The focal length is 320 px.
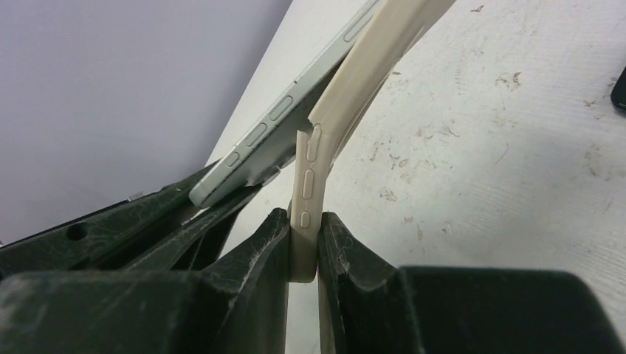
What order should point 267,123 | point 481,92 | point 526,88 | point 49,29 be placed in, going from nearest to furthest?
1. point 267,123
2. point 526,88
3. point 481,92
4. point 49,29

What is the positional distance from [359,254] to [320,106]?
0.053 meters

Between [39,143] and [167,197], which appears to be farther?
[39,143]

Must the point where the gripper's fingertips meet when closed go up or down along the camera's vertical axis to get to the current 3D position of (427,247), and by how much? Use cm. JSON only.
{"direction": "down", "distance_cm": 3.7}

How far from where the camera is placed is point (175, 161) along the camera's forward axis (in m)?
0.683

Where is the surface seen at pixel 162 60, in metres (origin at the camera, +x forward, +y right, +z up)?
(0.609, -0.283, 0.222)

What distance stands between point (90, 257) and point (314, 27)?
0.497m

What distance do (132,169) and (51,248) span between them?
1.858 ft

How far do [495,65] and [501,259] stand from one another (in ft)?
0.518

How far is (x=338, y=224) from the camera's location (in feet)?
0.389

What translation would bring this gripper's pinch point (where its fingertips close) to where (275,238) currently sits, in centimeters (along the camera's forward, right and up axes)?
(-4.6, -0.8, -0.2)

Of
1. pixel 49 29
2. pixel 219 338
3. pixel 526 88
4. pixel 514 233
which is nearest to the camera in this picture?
pixel 219 338

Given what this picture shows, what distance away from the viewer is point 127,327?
0.096ft

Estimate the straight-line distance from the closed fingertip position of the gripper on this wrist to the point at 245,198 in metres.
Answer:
0.032

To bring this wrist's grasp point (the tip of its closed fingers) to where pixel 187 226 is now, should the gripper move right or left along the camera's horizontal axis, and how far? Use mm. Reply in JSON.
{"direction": "left", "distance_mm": 56}

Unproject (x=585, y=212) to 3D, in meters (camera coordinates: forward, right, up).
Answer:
(0.184, 0.159, -0.021)

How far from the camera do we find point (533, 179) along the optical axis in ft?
0.690

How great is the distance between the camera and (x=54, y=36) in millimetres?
521

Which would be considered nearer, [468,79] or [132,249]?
[132,249]

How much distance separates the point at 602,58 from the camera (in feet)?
0.678

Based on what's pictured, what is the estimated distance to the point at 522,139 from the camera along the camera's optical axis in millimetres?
225

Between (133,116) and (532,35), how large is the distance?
635 mm

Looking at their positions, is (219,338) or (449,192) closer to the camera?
(219,338)

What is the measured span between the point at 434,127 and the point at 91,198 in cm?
64.9

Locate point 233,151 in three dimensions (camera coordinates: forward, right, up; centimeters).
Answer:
(14.1, -3.4, 1.1)

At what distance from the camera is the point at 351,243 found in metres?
0.099

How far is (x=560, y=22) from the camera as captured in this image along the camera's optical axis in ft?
0.770
